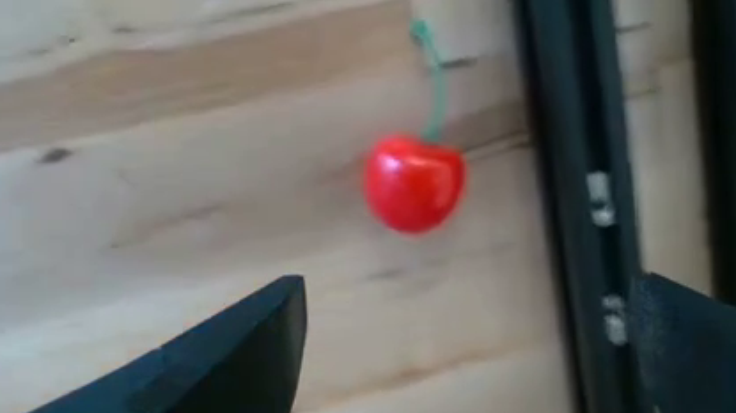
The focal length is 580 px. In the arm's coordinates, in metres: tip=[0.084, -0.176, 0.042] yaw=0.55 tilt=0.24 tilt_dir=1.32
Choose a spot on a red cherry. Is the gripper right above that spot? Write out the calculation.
Red cherry: at (415, 169)
Spot straight below the gripper: (424, 235)
Gap right in the picture ≈ -0.002 m
Gap up in the picture ≈ 0.019 m
Picture right, in the arm's axes = (cos(yaw), sin(yaw)) = (cos(0.55), sin(0.55)) = (0.853, 0.523)
Picture up, in the arm's axes = (-sin(yaw), cos(yaw)) = (-0.523, 0.853)
Move = gap right × picture right + gap up × picture up = -0.002 × (0.853, 0.523) + 0.019 × (-0.523, 0.853) = (-0.012, 0.015) m
Target = tip + move = (0.084, -0.176) + (-0.012, 0.015) = (0.072, -0.161) m
Length of the move = √((-0.012)² + 0.015²) = 0.019 m
Lined up (within 0.02 m)? 0.019 < 0.02, so yes
